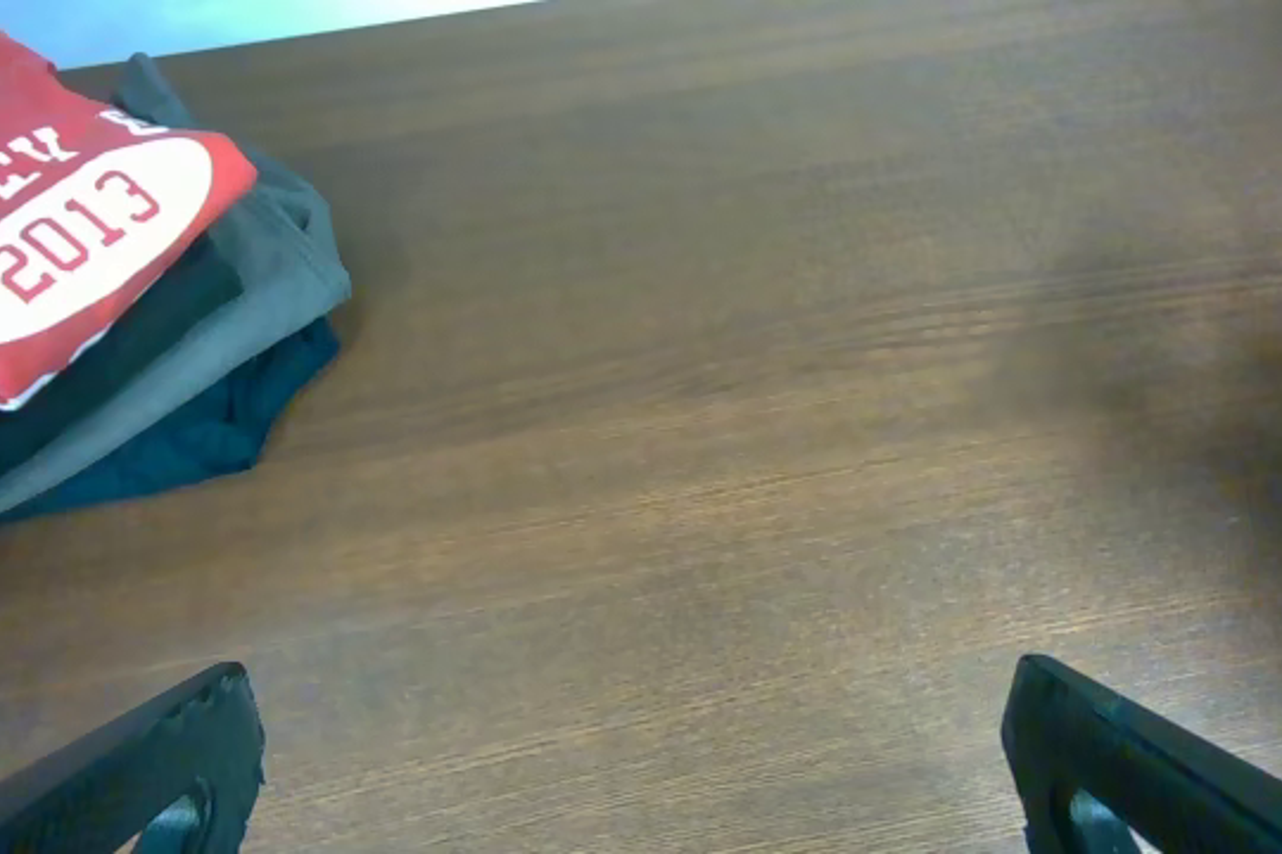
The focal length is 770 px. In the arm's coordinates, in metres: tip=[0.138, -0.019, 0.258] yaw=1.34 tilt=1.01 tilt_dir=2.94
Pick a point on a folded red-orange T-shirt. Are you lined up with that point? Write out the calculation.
Folded red-orange T-shirt: at (41, 226)
Spot straight below the gripper: (654, 840)
Offset right in the picture ≈ -0.273 m
Offset up in the picture ≈ 0.231 m
Picture right, in the arm's axes = (cos(yaw), sin(yaw)) = (cos(1.34), sin(1.34)) = (0.229, 0.973)
Picture up, in the arm's axes = (-sin(yaw), cos(yaw)) = (-0.973, 0.229)
Move = offset right × picture right + offset up × picture up = -0.273 × (0.229, 0.973) + 0.231 × (-0.973, 0.229) = (-0.287, -0.213) m
Goal = tip + move = (0.138, -0.019) + (-0.287, -0.213) = (-0.149, -0.232) m
Length of the move = √((-0.287)² + (-0.213)²) = 0.357 m
Lined up (within 0.02 m)? 0.357 ≥ 0.02, so no
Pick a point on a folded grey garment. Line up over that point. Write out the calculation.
Folded grey garment: at (267, 271)
Spot straight below the gripper: (654, 840)
Offset right in the picture ≈ -0.211 m
Offset up in the picture ≈ 0.268 m
Picture right, in the arm's axes = (cos(yaw), sin(yaw)) = (cos(1.34), sin(1.34)) = (0.229, 0.973)
Picture up, in the arm's axes = (-sin(yaw), cos(yaw)) = (-0.973, 0.229)
Move = offset right × picture right + offset up × picture up = -0.211 × (0.229, 0.973) + 0.268 × (-0.973, 0.229) = (-0.309, -0.144) m
Goal = tip + move = (0.138, -0.019) + (-0.309, -0.144) = (-0.171, -0.163) m
Length of the move = √((-0.309)² + (-0.144)²) = 0.341 m
Lined up to begin with (within 0.02 m)? 0.341 ≥ 0.02, so no
